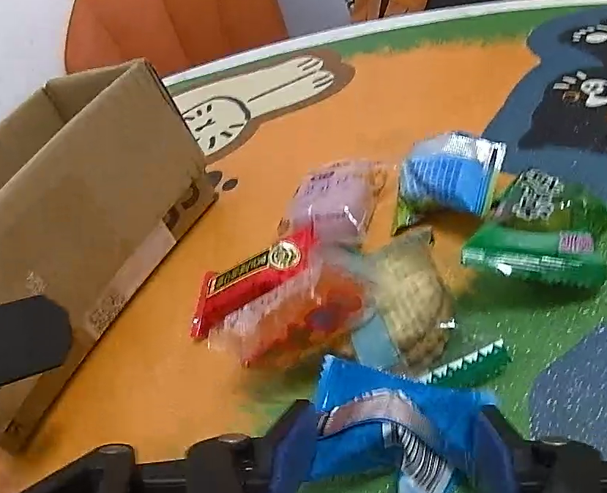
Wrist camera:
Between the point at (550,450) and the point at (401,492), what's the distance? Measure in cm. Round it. Taking depth into account, the point at (550,450) and the point at (401,492) are 7 cm apart.
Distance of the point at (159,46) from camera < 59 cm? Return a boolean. false
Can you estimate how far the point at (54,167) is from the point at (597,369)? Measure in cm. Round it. Taking depth into account, the point at (597,369) and the point at (54,167) are 25 cm apart.
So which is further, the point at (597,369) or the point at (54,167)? In this photo, of the point at (597,369) and the point at (54,167), the more distant one is the point at (54,167).
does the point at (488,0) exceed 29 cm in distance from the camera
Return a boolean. true
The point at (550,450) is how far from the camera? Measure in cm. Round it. The point at (550,450) has a depth from the camera of 9 cm.
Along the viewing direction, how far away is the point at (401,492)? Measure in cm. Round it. Relative to the camera, the point at (401,492) sits at a depth of 15 cm.
